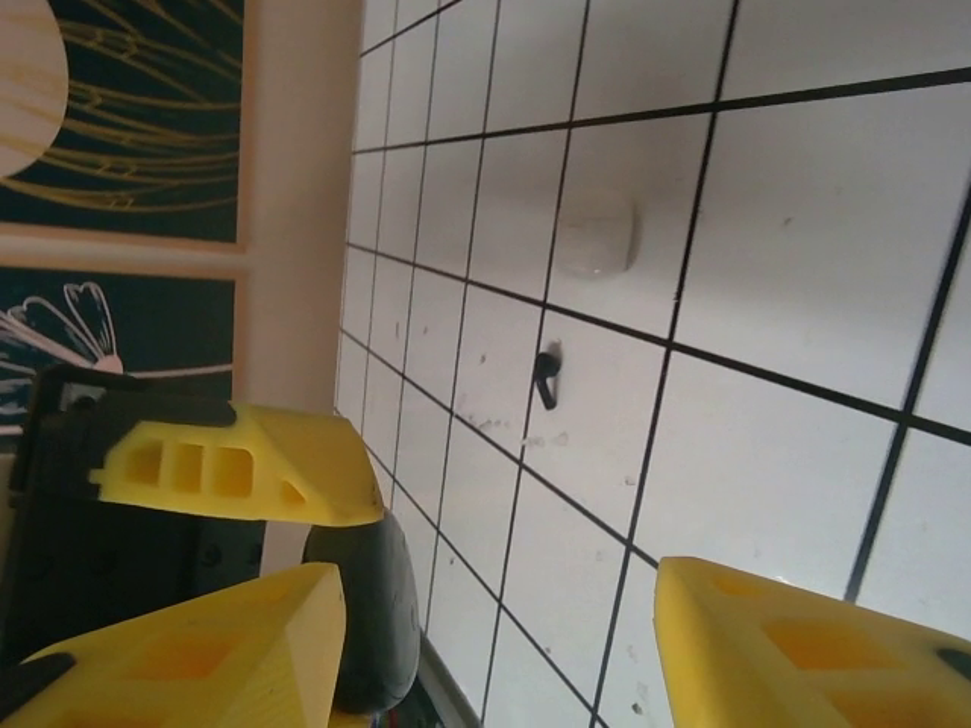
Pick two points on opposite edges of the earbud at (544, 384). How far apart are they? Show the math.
True span ≈ 2.7 cm
Opposite edges: (543, 402), (548, 353)
Span in the image = √((548 - 543)² + (402 - 353)²) = 49 px
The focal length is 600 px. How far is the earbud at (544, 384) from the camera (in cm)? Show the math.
Distance = focal length · true span / span in the image = 600 · 2.7 / 49 = 33.1 cm
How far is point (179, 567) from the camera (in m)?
0.170
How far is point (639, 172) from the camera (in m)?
0.282
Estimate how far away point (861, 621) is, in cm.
6.8
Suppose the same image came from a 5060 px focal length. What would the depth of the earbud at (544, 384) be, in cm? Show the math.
Distance = focal length · true span / span in the image = 5060 · 2.7 / 49 = 278.8 cm
